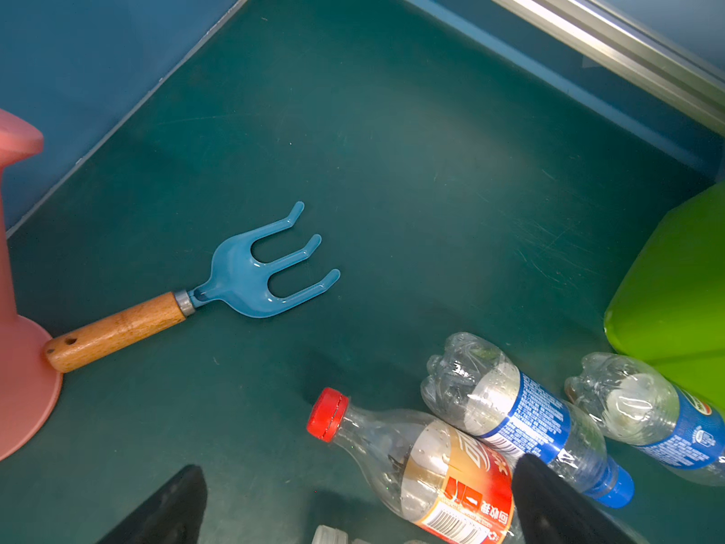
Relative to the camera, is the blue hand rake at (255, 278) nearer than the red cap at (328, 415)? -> no
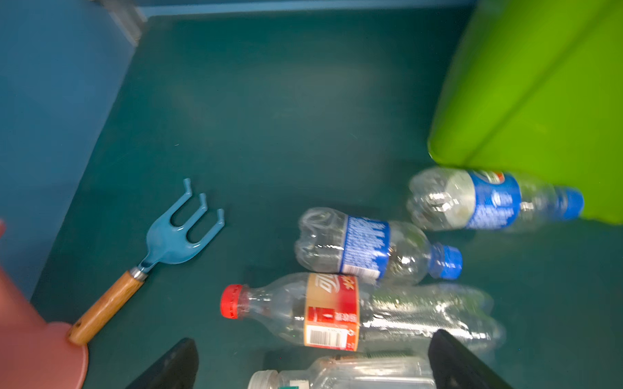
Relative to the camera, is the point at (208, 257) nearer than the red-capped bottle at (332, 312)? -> no
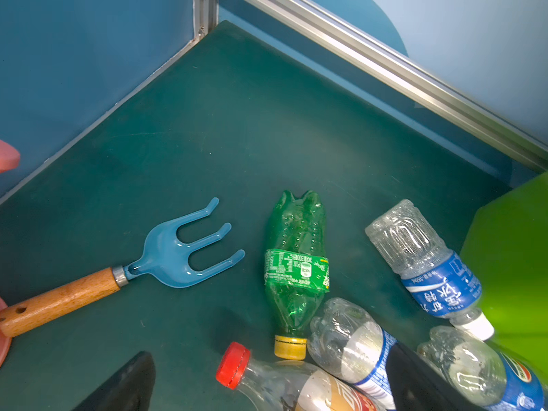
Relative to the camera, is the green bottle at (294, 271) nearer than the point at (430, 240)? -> yes
